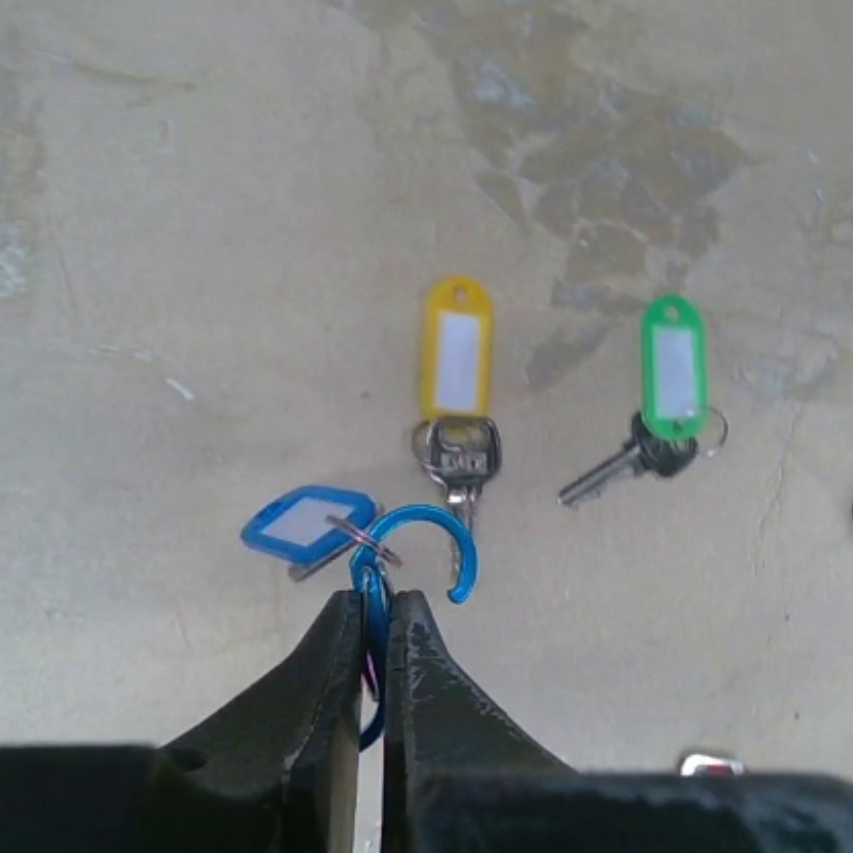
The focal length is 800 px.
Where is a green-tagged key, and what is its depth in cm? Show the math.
Position in the image: (675, 386)
Opposite edges: (675, 296), (675, 439)
Size in pixels = 439 - 296 = 143 px
Physical size ≈ 4.9 cm
Distance from the camera = focal length · physical size / size in pixels = 800 · 4.9 / 143 = 27.4 cm
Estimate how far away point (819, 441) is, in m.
0.282
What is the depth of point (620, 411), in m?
0.263
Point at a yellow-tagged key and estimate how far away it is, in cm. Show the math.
Position in the image: (458, 320)
Opposite edges: (456, 277), (456, 413)
Size in pixels = 413 - 277 = 136 px
Physical size ≈ 4.2 cm
Distance from the camera = focal length · physical size / size in pixels = 800 · 4.2 / 136 = 24.7 cm
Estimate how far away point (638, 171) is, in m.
0.267
